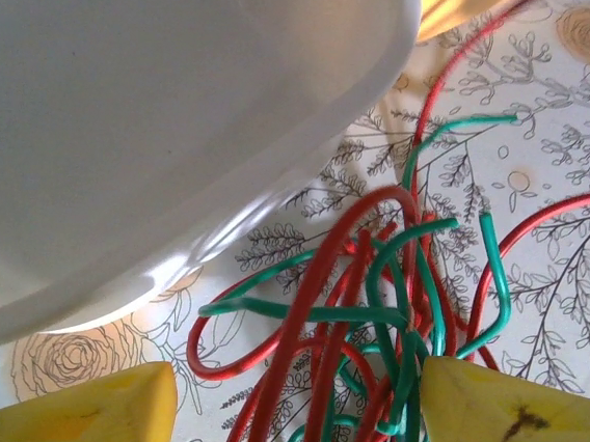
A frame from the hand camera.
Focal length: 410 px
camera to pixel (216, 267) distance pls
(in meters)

Depth: 0.139 m.

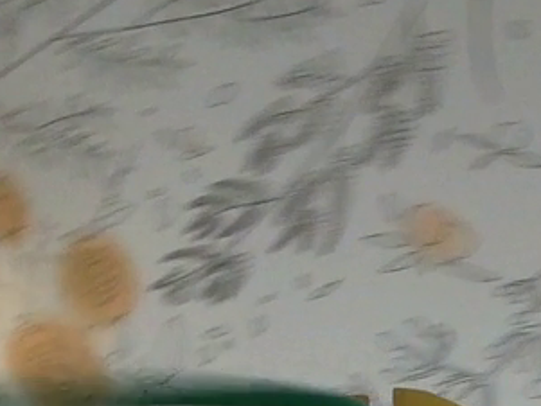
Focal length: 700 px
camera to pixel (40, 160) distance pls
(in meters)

Depth: 0.217 m.

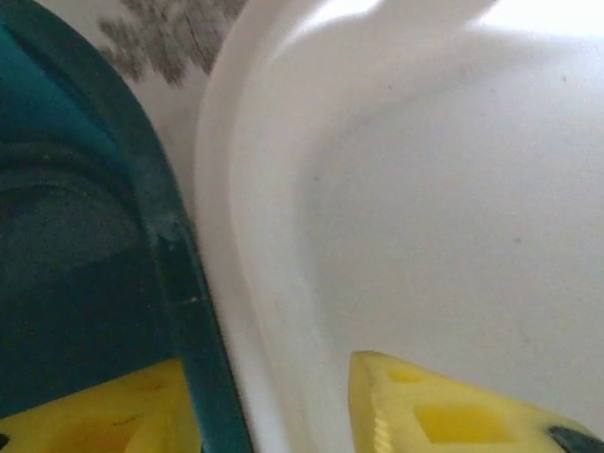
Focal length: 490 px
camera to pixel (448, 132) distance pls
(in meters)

Depth: 0.134 m.

